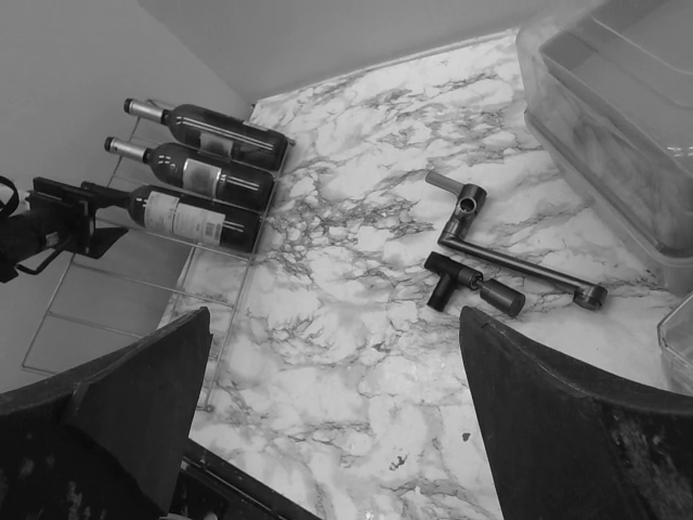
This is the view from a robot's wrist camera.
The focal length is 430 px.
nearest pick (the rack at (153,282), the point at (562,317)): point at (562,317)
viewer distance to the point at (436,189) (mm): 589
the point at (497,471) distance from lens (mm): 113
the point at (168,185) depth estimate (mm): 823
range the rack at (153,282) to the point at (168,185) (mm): 200
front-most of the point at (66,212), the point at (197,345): point at (197,345)
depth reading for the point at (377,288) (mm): 577
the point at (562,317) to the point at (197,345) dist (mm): 397
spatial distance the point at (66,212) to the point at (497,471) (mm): 665
